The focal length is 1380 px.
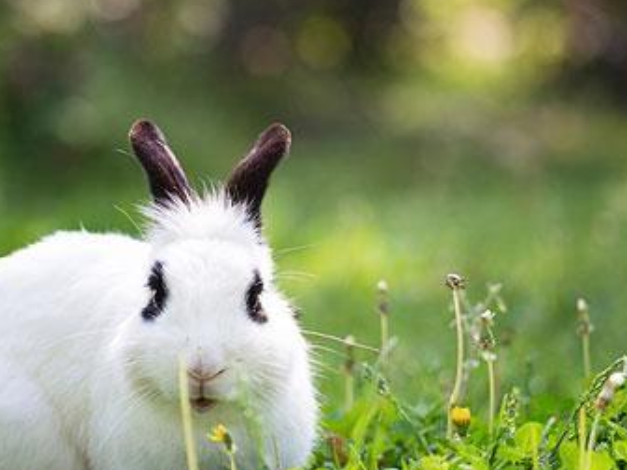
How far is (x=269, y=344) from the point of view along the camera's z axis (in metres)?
3.06

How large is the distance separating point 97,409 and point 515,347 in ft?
7.18

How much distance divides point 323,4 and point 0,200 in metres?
4.83

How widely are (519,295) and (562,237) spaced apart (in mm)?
1210

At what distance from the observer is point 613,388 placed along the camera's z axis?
268cm

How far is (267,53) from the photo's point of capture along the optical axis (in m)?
11.6

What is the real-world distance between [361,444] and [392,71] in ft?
30.0

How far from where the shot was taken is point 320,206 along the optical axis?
840 cm

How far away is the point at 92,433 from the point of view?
333cm

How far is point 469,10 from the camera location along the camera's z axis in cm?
1284

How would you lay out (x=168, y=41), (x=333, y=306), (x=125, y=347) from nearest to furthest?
(x=125, y=347) → (x=333, y=306) → (x=168, y=41)

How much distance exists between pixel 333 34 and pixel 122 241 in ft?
27.7

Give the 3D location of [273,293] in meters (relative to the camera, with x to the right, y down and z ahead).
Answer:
(-0.10, 0.14, 3.32)

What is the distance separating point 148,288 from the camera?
3.23m

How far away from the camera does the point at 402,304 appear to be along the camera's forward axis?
612 centimetres

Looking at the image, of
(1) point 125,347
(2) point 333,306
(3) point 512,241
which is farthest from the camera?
(3) point 512,241

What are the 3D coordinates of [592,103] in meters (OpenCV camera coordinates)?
(2.27, -1.07, 11.34)

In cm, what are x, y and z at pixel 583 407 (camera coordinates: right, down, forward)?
(59, 38, 306)

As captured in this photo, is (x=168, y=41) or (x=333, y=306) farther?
(x=168, y=41)

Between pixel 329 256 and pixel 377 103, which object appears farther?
pixel 377 103

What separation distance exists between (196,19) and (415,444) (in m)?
7.78

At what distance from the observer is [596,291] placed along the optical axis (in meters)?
6.15

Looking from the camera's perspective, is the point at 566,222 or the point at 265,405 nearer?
the point at 265,405
